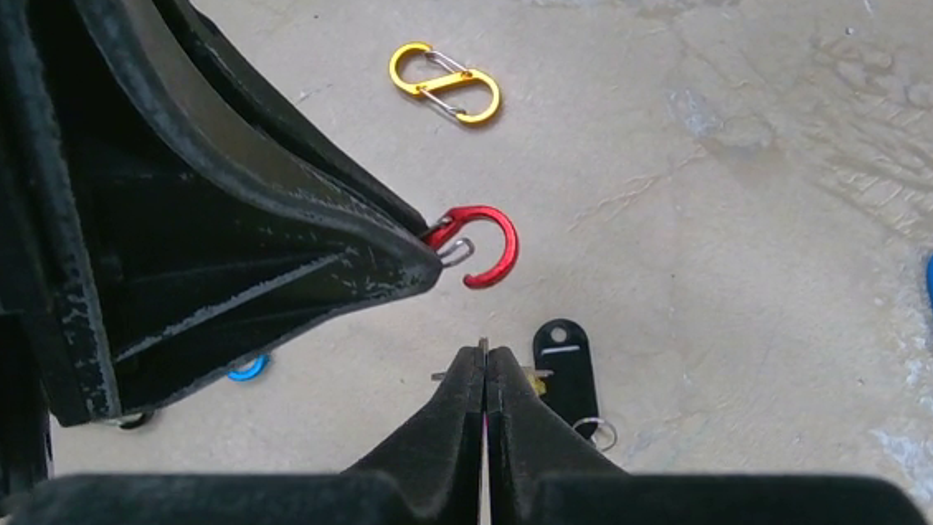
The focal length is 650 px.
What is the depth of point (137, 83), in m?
0.07
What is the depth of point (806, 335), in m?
0.25
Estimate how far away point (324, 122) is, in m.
0.28
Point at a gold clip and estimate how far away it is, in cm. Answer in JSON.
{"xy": [458, 76], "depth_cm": 27.1}
